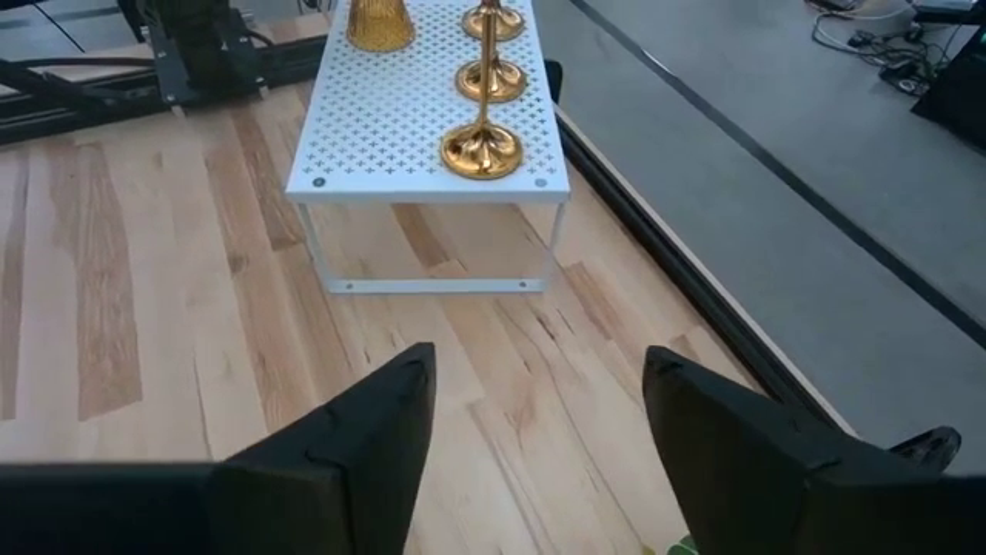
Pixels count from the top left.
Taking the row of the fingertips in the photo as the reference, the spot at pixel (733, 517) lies below it.
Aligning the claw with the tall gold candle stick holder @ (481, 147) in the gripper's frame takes 2.1 cm left and 1.5 cm up.
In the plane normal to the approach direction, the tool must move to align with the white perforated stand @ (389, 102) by 10.5 cm left and 4.8 cm up.
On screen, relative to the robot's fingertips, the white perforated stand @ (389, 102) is higher.
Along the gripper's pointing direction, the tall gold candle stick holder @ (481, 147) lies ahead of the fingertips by 31.2 cm.
